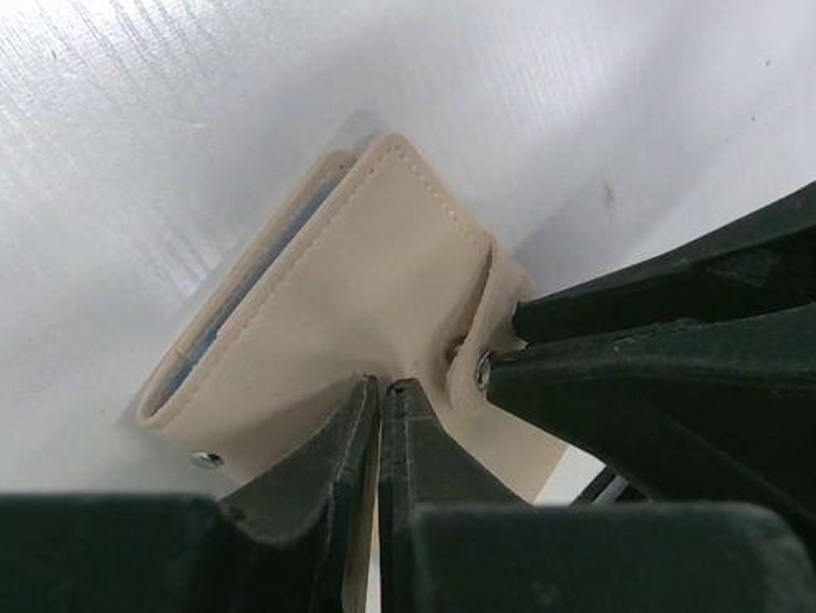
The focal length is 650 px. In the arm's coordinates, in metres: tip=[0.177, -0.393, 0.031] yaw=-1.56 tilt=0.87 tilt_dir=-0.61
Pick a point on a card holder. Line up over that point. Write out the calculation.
Card holder: pixel (372, 278)
Spot straight below the gripper: (356, 377)
Gap right in the image ≈ -0.001 m
Gap up in the image ≈ 0.026 m
Image right, in the arm's axes = (cos(yaw), sin(yaw)) = (cos(-1.56), sin(-1.56)) = (0.011, -1.000)
Image up, in the arm's axes = (-sin(yaw), cos(yaw)) = (1.000, 0.011)
Move = gap right × image right + gap up × image up = -0.001 × (0.011, -1.000) + 0.026 × (1.000, 0.011) = (0.026, 0.001) m
Goal = tip + move = (0.177, -0.393) + (0.026, 0.001) = (0.203, -0.392) m
Length of the move = √(0.026² + 0.001²) = 0.026 m
Lined up before moving (within 0.02 m)? 0.026 ≥ 0.02, so no
